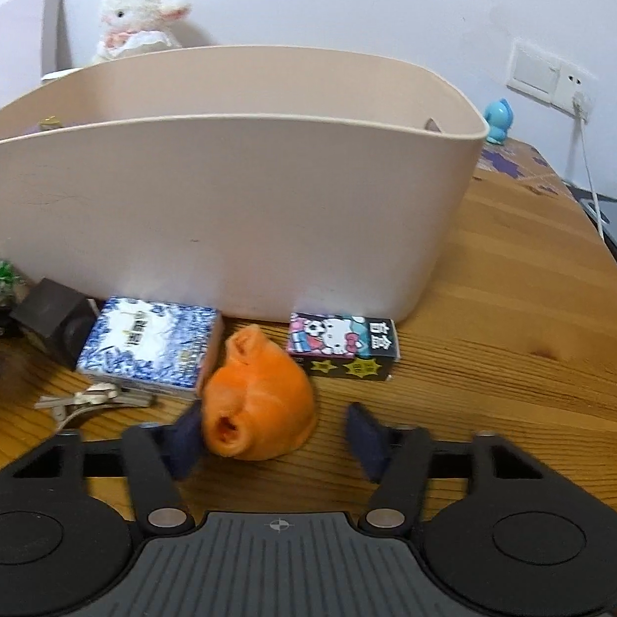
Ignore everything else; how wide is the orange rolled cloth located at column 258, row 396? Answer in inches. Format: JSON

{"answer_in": 1.7}

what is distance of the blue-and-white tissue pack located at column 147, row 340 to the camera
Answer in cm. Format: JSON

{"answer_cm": 16.4}

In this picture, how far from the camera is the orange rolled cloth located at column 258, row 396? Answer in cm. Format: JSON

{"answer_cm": 13.5}

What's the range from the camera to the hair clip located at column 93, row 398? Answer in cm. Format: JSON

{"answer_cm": 15.0}

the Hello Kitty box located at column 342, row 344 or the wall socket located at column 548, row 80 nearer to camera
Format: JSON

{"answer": "Hello Kitty box"}

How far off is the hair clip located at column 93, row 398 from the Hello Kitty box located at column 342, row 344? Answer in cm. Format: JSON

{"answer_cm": 11.6}

